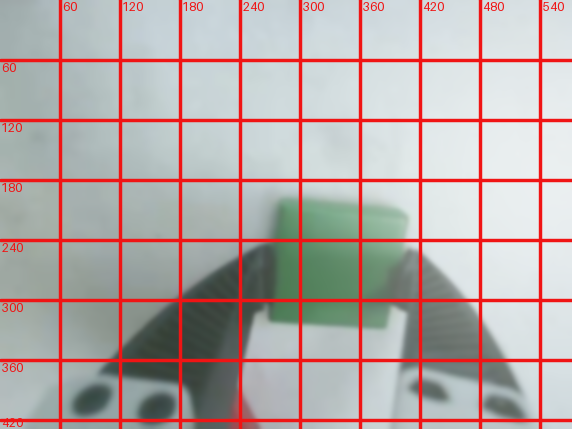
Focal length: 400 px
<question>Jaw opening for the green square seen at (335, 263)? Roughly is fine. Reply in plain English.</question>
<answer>I'd put it at 36 mm.</answer>
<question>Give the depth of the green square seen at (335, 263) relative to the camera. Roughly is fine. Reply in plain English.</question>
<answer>108 mm.</answer>
